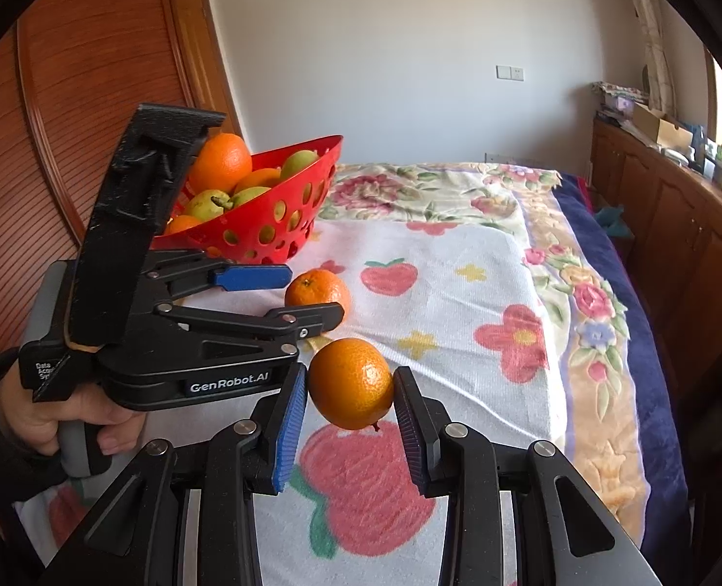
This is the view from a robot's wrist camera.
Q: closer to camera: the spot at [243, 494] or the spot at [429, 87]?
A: spot at [243, 494]
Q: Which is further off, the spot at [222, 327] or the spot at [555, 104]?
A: spot at [555, 104]
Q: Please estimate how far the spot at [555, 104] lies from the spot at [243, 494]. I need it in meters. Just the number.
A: 2.10
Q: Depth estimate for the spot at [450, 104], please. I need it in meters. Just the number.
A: 1.53
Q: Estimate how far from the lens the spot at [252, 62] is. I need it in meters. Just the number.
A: 1.56
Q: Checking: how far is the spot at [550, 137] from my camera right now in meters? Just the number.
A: 1.43
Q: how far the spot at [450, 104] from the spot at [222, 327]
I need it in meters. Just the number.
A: 1.93
